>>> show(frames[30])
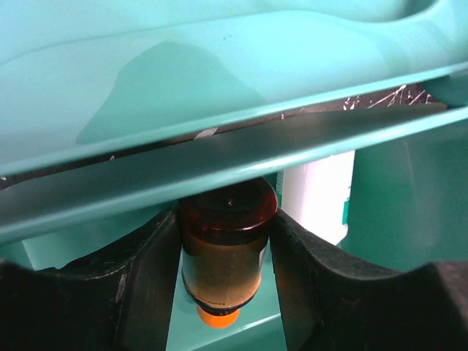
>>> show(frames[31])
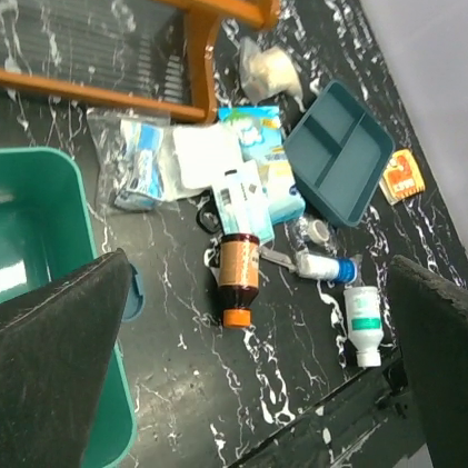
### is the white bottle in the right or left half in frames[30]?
Right.

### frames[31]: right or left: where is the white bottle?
Right.

